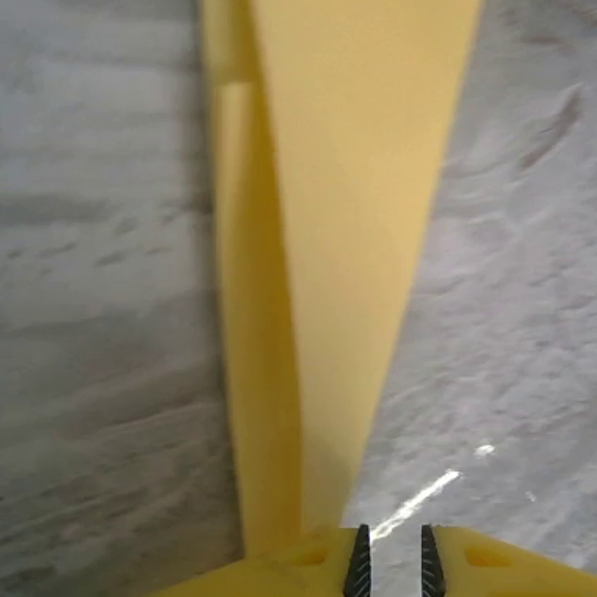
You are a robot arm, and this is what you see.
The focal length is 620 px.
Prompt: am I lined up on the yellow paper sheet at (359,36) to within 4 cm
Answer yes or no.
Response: no

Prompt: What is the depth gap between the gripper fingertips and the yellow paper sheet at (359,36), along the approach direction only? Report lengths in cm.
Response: That'd be 2.6 cm.

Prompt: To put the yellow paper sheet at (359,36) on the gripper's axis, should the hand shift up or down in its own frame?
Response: Move up.

